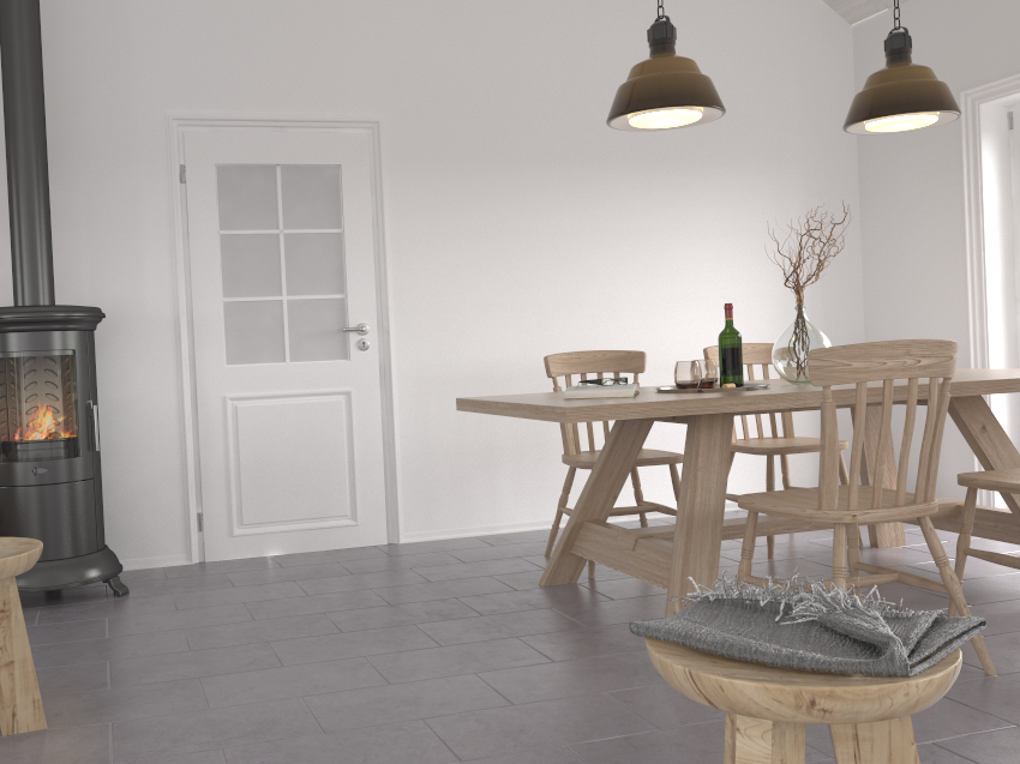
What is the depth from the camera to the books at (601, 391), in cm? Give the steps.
Opposite edges: (564, 391), (639, 389)
Actual size across the line of sight ~ 25.9 cm
Size in the image = sqrt((639 - 564)**2 + (391 - 389)**2) = 75 px
Focal length ~ 1060 px
Depth = focal length * actual size / size in the image = 1060 * 25.9 / 75 = 366.1 cm
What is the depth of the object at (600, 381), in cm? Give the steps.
Opposite edges: (578, 383), (627, 381)
Actual size across the line of sight ~ 16.8 cm
Size in the image = sqrt((627 - 578)**2 + (383 - 381)**2) = 49 px
Depth = focal length * actual size / size in the image = 1060 * 16.8 / 49 = 363.4 cm
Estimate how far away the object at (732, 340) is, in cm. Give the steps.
Opposite edges: (729, 303), (732, 385)
Actual size across the line of sight ~ 29.3 cm
Size in the image = sqrt((732 - 729)**2 + (385 - 303)**2) = 82 px
Depth = focal length * actual size / size in the image = 1060 * 29.3 / 82 = 378.8 cm
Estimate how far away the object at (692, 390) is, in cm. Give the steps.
Opposite edges: (656, 389), (768, 386)
Actual size across the line of sight ~ 39.8 cm
Size in the image = sqrt((768 - 656)**2 + (389 - 386)**2) = 112 px
Depth = focal length * actual size / size in the image = 1060 * 39.8 / 112 = 376.7 cm
